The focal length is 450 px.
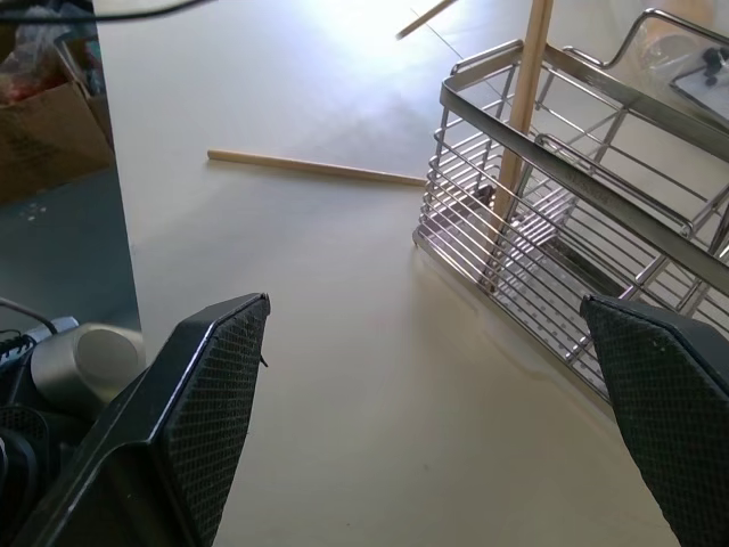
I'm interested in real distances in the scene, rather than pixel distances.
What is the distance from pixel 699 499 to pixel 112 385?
44.8 centimetres

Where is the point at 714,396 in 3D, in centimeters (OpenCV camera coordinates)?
(5.0, 1.7, 6.2)

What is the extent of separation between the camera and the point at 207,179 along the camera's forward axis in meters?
0.385

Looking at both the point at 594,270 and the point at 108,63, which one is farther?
the point at 108,63

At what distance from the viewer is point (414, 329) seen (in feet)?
1.011

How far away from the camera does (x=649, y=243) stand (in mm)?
172

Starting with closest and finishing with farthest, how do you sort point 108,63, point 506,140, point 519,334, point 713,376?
point 713,376, point 506,140, point 519,334, point 108,63

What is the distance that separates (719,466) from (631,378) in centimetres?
2.3

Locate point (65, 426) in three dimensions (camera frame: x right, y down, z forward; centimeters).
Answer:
(-23.3, 12.2, 35.3)

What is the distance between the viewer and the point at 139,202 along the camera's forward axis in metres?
0.365

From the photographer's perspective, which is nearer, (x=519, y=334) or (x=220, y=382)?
(x=220, y=382)

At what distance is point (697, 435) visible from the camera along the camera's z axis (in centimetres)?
6.5

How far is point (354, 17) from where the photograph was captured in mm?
577

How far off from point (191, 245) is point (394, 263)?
155 mm

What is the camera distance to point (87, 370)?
395 mm

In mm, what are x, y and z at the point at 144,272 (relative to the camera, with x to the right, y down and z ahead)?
(-156, 0, 324)

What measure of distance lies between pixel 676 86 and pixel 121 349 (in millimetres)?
660

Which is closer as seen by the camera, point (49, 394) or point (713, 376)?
point (713, 376)

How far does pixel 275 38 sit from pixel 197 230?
31.0cm

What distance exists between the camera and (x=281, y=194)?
37.9 cm

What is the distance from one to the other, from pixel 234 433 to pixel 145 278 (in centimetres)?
27.8

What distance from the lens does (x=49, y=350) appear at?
0.394 meters

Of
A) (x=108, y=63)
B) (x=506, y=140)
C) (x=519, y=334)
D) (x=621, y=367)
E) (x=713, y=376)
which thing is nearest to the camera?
(x=713, y=376)
